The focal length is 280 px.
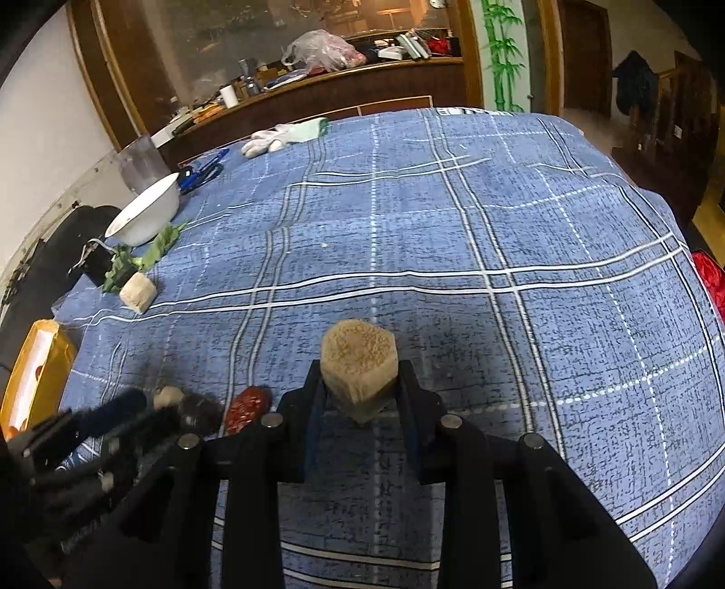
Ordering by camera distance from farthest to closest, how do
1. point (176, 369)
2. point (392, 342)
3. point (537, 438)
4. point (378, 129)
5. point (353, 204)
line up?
point (378, 129)
point (353, 204)
point (176, 369)
point (392, 342)
point (537, 438)

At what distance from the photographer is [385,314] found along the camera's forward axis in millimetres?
143

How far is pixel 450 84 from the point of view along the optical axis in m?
0.510

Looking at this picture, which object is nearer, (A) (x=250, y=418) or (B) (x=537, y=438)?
(B) (x=537, y=438)

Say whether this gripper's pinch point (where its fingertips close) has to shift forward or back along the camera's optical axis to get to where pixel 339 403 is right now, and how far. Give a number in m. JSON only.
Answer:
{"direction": "back", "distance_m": 0.024}

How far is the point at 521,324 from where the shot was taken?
0.120 metres

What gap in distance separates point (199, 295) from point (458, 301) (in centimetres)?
18.1

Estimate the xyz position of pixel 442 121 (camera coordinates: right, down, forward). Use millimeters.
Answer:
(103, -220, 283)

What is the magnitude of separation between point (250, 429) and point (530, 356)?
0.117m

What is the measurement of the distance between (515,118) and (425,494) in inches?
15.03

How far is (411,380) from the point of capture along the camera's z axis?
0.097 metres

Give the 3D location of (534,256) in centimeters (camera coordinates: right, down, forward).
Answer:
(10.6, -2.6, 14.3)

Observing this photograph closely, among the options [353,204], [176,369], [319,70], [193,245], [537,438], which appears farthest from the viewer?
[319,70]

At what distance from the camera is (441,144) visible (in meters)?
0.254

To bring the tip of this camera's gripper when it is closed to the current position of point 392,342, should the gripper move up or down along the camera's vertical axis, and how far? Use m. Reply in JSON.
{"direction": "up", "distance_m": 0.021}

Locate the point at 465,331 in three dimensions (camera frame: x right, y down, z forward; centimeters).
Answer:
(5.1, 1.6, 12.6)

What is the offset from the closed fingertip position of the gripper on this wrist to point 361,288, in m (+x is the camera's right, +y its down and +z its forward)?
(0.001, -0.042, 0.029)

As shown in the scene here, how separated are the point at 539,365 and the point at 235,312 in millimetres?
175

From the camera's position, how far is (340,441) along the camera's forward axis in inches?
4.22

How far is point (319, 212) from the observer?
22.0cm

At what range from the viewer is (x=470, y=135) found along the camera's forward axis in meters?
0.252

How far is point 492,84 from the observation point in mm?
564

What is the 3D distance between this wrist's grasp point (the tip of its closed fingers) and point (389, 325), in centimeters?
2.9

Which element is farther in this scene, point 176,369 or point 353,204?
point 353,204

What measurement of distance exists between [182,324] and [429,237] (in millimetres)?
183

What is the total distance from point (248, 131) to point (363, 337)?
796 mm

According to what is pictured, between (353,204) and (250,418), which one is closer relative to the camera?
(250,418)
